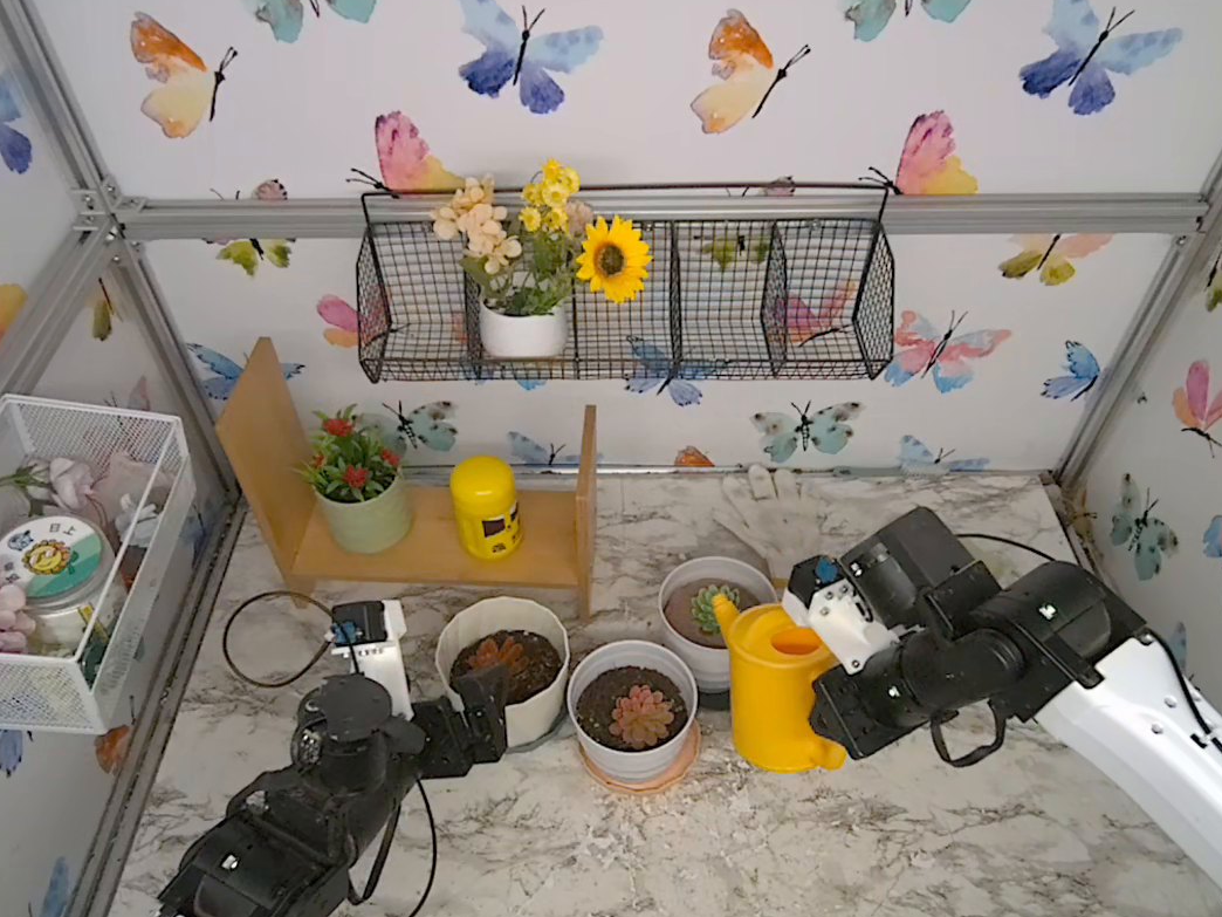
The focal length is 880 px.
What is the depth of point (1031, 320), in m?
1.06
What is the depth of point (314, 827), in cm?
53.8
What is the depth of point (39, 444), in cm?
78.8
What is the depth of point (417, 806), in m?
0.93
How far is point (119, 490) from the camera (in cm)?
80.2
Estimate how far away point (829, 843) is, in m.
0.91
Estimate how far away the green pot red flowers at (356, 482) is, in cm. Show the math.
True span ≈ 10.4 cm
Edge pixels: (313, 501), (400, 462)
Apparent span = √((400 - 313)² + (501 - 462)²) = 95 px
Distance from the camera = focal length · true span / apparent span = 880 · 10.4 / 95 = 96.3 cm
